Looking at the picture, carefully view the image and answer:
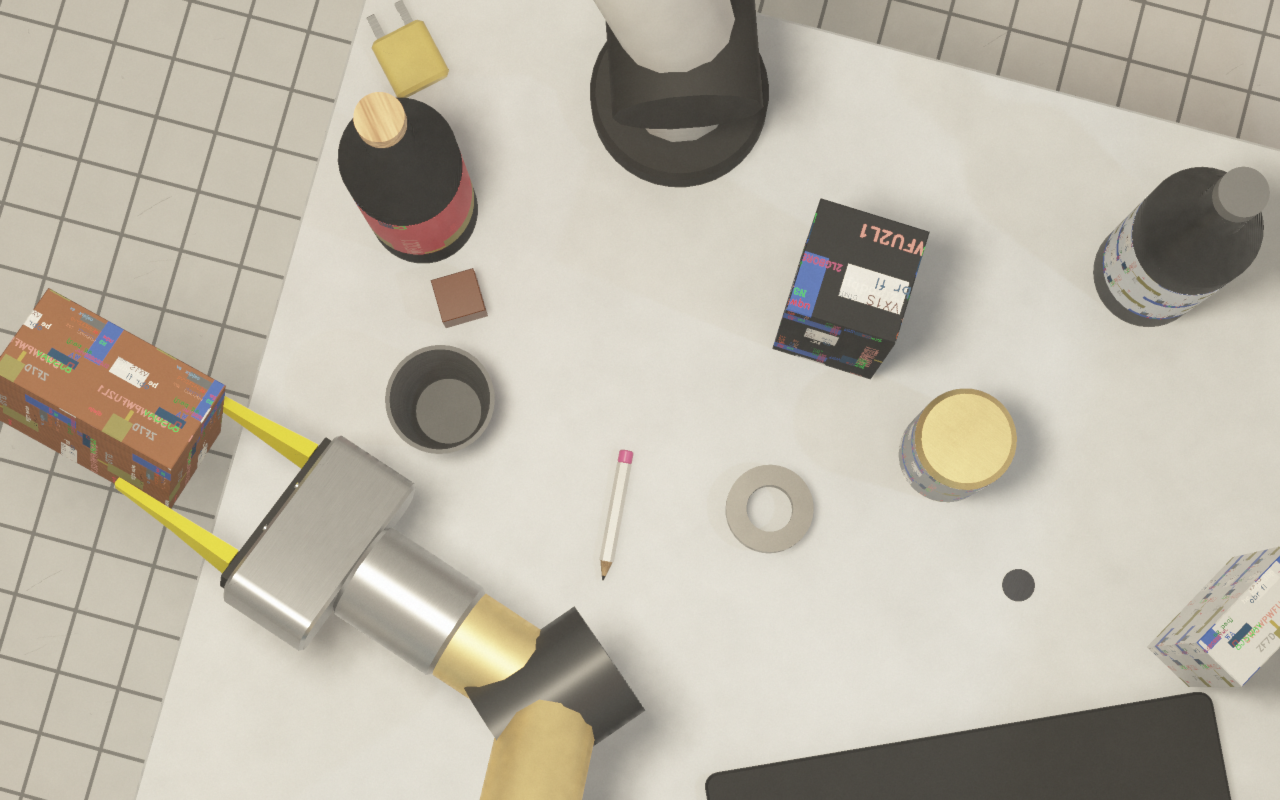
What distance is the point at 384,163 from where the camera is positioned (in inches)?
62.89

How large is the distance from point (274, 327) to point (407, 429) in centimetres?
13.5

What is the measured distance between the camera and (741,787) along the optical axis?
1782 mm

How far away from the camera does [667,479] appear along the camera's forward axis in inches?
71.54

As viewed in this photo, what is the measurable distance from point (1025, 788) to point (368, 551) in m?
0.49

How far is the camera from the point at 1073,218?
1.84 m

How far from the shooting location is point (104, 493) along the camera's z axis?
8.237ft

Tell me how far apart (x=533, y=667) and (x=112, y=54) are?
117.7cm

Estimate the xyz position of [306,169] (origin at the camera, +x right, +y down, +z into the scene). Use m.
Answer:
(-0.322, -0.223, 2.544)

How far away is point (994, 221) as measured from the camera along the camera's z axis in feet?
6.02

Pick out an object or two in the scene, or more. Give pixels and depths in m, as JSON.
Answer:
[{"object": "cup", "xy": [439, 399], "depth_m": 1.820}]

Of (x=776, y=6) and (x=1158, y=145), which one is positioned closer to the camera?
(x=1158, y=145)

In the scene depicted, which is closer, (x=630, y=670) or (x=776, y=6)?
(x=630, y=670)

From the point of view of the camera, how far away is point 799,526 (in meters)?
1.79

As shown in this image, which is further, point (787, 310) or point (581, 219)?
point (581, 219)

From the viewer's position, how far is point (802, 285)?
1638 mm

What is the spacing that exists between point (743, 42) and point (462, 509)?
1.310 ft

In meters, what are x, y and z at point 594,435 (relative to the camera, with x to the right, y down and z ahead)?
(-0.031, 0.025, 1.821)
